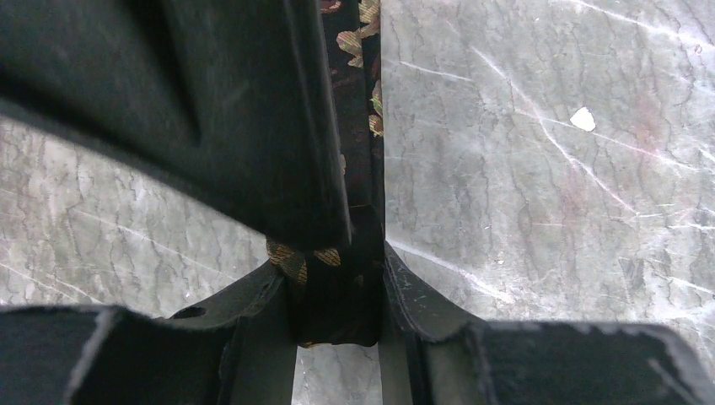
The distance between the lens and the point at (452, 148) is 15.5 cm.
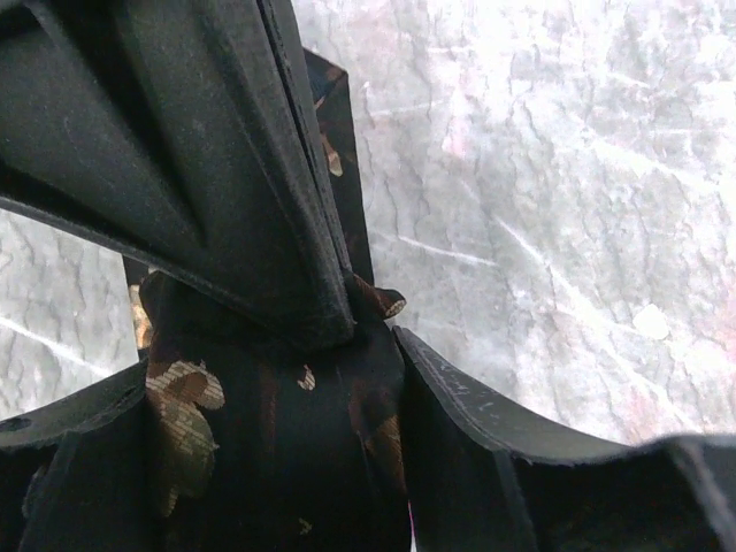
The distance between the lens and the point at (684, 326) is 15.8 cm.
